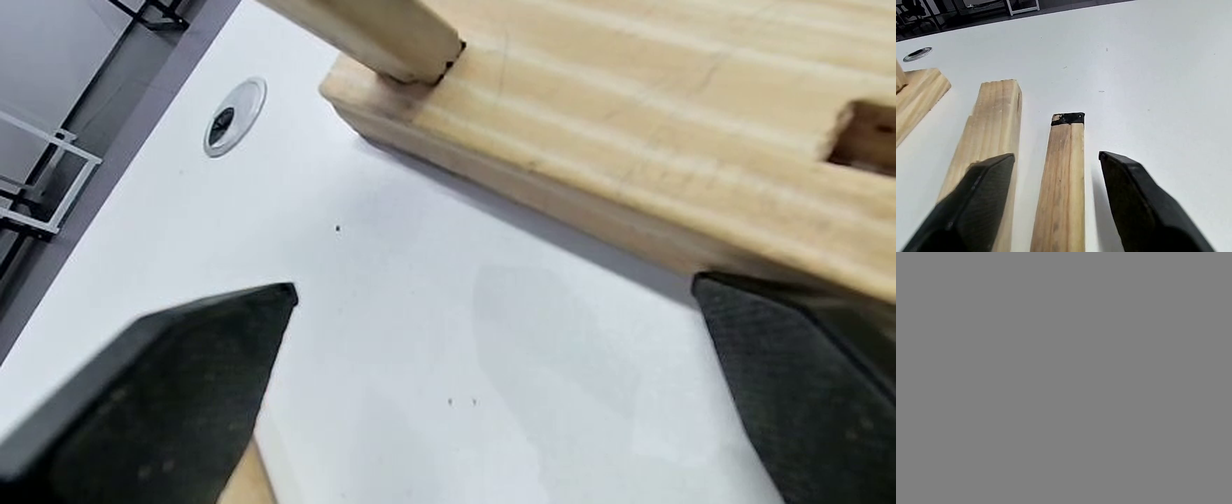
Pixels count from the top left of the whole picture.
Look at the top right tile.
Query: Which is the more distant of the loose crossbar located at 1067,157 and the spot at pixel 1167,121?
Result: I think the spot at pixel 1167,121.
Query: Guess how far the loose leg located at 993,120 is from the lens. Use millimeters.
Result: Depth: 123 mm.
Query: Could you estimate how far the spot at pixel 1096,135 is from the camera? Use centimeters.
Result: Estimated at 12.5 cm.
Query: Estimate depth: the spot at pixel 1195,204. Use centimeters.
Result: Approximately 8.8 cm.
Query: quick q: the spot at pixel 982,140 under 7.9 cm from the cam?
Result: No.
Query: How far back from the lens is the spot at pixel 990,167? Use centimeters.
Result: About 7.3 cm.
